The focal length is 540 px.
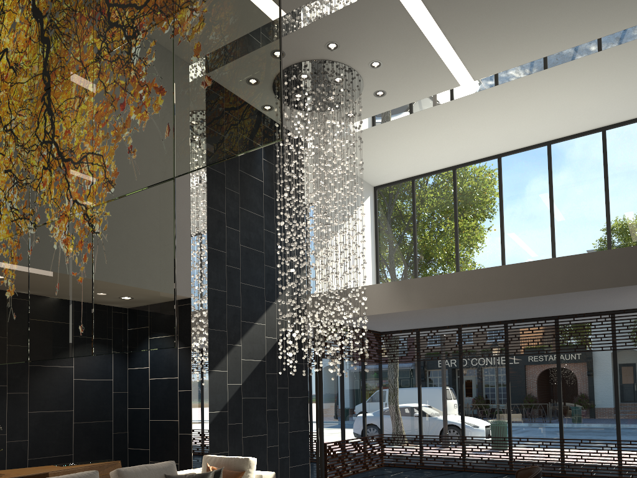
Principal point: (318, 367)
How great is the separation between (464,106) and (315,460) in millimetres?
6173

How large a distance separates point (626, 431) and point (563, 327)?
1.98 metres

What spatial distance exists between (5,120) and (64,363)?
16.1 ft

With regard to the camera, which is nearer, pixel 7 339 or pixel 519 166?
pixel 7 339

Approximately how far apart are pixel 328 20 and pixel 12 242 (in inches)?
219

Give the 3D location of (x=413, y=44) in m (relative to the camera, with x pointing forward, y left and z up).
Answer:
(6.84, -1.22, 4.12)

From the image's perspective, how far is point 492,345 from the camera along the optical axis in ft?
32.8

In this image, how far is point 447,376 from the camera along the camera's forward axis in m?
10.5

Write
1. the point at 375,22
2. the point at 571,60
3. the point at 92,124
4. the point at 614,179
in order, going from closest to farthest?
the point at 92,124, the point at 375,22, the point at 571,60, the point at 614,179

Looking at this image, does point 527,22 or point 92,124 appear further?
point 527,22

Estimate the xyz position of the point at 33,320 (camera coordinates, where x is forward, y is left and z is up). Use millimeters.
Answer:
(2240, 1191, 199)

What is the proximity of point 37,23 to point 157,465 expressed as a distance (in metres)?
3.94

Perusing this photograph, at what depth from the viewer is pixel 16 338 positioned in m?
2.31

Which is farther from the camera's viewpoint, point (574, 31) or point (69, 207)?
point (574, 31)

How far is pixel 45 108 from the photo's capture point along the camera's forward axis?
2240 millimetres

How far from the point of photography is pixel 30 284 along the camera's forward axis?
226cm

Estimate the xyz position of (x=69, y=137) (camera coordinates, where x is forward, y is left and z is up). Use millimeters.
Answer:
(2134, 991, 915)

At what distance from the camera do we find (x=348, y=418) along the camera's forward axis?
10.2 m

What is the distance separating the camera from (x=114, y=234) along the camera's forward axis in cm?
195

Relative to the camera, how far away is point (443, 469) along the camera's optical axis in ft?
34.0

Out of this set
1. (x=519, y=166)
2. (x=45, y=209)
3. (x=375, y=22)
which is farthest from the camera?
(x=519, y=166)

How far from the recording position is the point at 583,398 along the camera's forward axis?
9127 millimetres

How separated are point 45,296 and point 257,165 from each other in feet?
21.8
